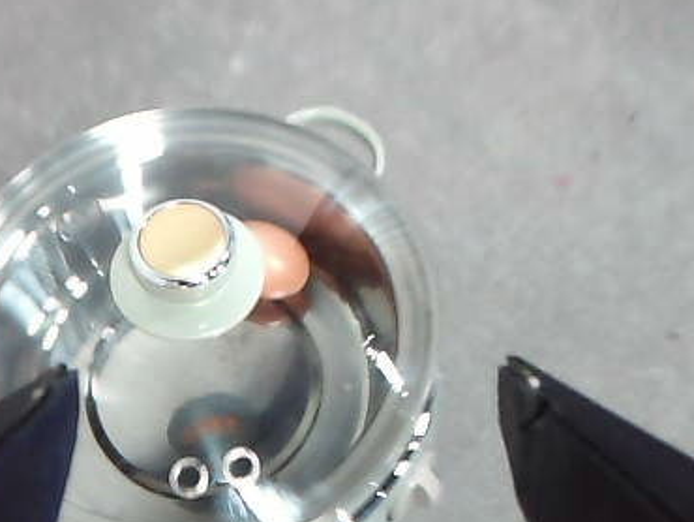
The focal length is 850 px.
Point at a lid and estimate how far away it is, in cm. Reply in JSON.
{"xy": [222, 271], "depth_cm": 36.6}
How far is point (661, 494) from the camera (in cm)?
8.8
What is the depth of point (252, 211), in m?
0.511
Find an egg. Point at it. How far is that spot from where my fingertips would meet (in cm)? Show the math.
Where the fingertips would meet: pixel (287, 389), depth: about 13.3 cm
Egg: pixel (287, 267), depth: about 49.7 cm
Forward = object depth - fingertip depth = 49.7 - 13.3 = 36.4 cm
Right of the fingertips: about 0.0 cm
Down from the fingertips: about 0.3 cm
Total distance = sqrt(forward^2 + right^2 + down^2) = sqrt(36.4^2 + 0.0^2 + 0.3^2) = 36.4 cm
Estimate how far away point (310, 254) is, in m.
0.512
